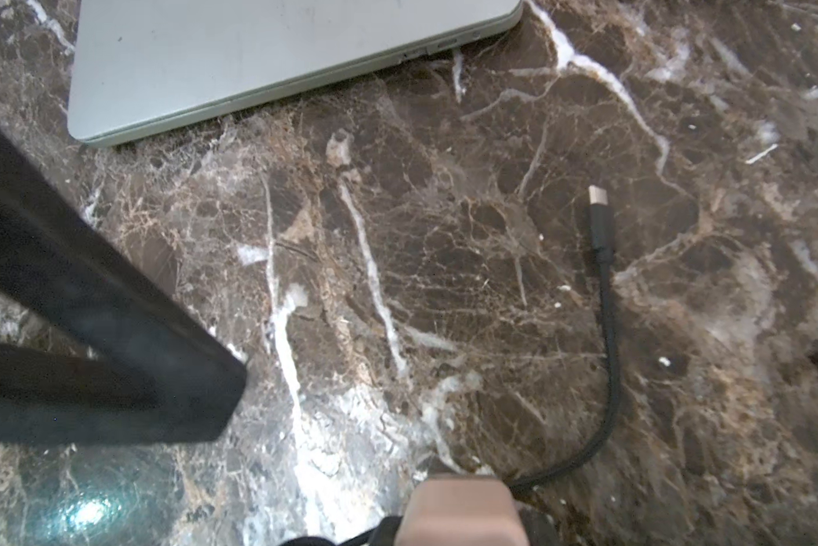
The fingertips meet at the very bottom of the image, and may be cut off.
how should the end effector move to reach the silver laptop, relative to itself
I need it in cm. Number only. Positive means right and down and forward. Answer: [-12.1, -11.1, +14.6]
